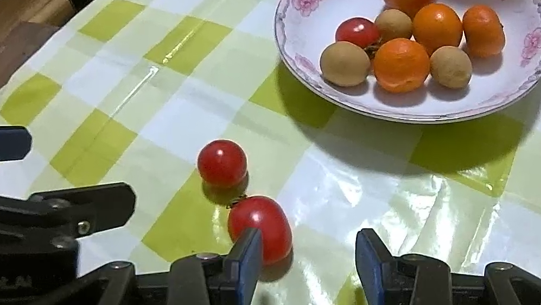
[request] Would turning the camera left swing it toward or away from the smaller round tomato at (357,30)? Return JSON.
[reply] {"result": "away from"}
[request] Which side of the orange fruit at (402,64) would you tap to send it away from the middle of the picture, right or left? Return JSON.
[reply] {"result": "left"}
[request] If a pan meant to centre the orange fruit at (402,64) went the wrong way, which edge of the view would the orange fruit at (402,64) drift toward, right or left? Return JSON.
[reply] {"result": "right"}
